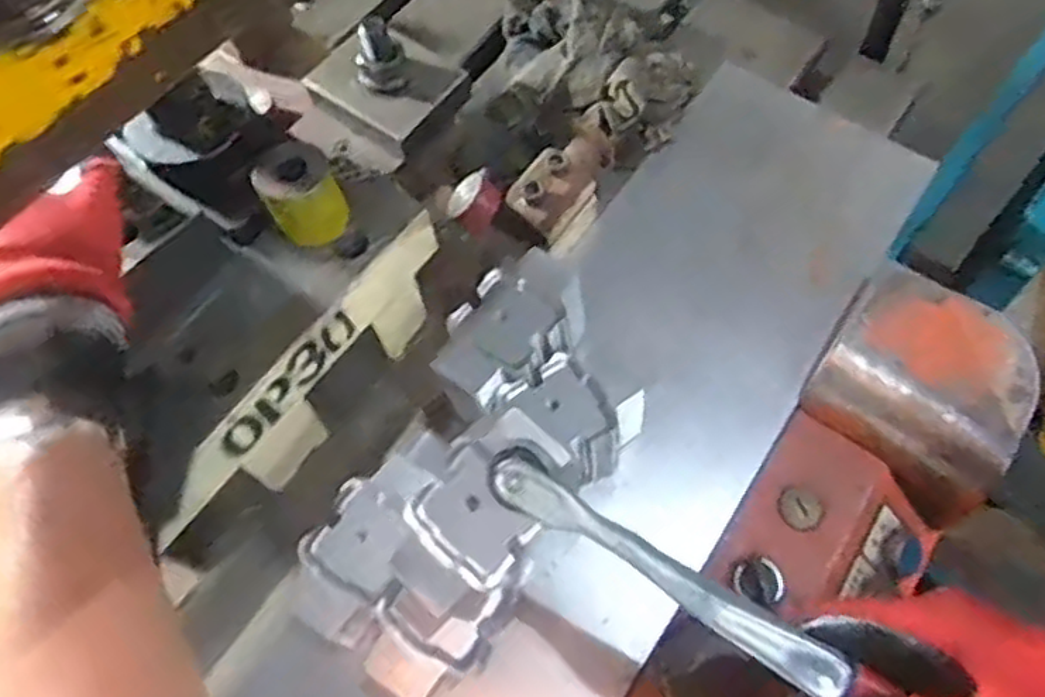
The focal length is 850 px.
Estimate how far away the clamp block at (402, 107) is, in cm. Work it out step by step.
Edge pixels: (336, 48), (452, 119)
Actual size ~ 10.4 cm
Apparent size = sqrt((452 - 336)**2 + (119 - 48)**2) = 136 px
Depth = focal length * actual size / apparent size = 850 * 10.4 / 136 = 65.0 cm
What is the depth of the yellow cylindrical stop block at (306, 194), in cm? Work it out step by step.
Edge pixels: (275, 147), (330, 247)
Actual size ~ 6.5 cm
Apparent size = sqrt((330 - 275)**2 + (247 - 147)**2) = 114 px
Depth = focal length * actual size / apparent size = 850 * 6.5 / 114 = 48.5 cm
